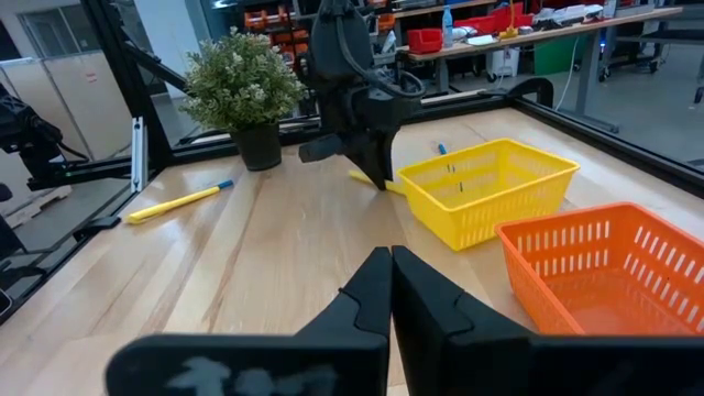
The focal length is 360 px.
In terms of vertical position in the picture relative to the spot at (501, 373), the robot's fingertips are further up.
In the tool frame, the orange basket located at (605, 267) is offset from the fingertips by 19.4 cm right, 9.7 cm down and 15.3 cm forward.
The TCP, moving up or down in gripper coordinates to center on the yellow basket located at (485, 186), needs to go 8.2 cm down.
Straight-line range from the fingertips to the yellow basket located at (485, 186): 35.8 cm.
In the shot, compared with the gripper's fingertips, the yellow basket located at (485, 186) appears higher.
